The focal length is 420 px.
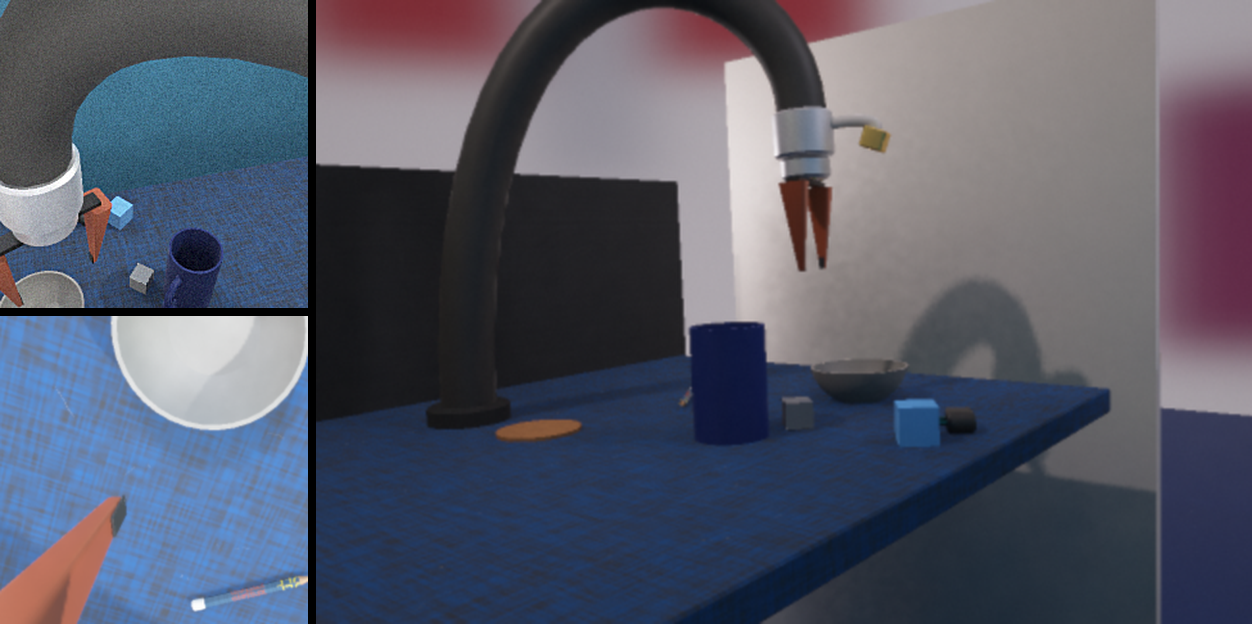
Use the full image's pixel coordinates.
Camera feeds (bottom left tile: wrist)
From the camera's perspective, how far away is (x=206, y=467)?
311 mm

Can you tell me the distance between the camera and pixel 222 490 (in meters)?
0.316

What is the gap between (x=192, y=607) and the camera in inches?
14.41

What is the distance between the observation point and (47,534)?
36.0cm

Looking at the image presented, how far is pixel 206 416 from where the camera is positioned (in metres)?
0.263
